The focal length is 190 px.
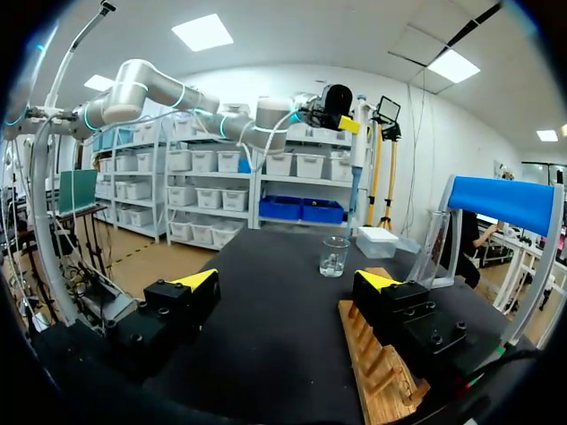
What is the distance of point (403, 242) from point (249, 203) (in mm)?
1591

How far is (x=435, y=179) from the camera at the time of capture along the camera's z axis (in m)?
2.110

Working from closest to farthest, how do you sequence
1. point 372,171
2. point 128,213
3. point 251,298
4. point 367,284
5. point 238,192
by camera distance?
point 367,284
point 251,298
point 372,171
point 238,192
point 128,213

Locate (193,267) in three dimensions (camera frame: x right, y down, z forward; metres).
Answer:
(-0.922, 0.566, 1.739)

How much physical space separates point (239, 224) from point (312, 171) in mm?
1028

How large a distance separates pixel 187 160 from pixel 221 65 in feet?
5.432

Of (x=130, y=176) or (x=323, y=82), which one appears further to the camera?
(x=130, y=176)

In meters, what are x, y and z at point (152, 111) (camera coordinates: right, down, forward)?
(-2.199, -1.659, 2.255)

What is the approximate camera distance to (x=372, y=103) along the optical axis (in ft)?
6.741

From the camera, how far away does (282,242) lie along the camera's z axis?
63.5cm

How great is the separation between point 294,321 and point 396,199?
249.5 centimetres

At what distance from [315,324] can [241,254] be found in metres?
0.309

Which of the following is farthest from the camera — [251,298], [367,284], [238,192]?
[238,192]

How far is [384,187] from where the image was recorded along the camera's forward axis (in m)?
2.202

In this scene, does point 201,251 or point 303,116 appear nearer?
point 303,116

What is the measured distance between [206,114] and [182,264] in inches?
66.49

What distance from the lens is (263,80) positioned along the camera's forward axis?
7.061 feet

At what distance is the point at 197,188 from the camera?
1.997 meters

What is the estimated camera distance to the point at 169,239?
83.78 inches

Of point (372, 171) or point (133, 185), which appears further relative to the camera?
point (133, 185)

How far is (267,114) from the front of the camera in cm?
47.1

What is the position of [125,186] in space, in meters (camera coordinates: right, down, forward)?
(-2.409, -0.371, 2.121)

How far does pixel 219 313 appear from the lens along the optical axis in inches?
10.61
